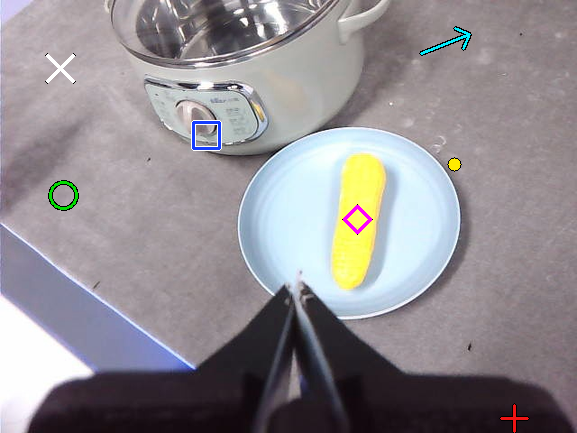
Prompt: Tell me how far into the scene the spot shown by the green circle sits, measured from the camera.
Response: approximately 18.7 inches

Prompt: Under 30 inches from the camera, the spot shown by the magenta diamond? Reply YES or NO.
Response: YES

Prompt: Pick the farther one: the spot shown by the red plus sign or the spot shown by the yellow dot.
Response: the spot shown by the yellow dot

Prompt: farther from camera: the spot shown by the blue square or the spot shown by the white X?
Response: the spot shown by the white X

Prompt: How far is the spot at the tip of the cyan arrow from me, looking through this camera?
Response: approximately 19.2 inches

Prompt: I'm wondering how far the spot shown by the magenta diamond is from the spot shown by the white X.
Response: approximately 20.9 inches

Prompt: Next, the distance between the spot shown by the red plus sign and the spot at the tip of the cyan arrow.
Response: approximately 20.8 inches

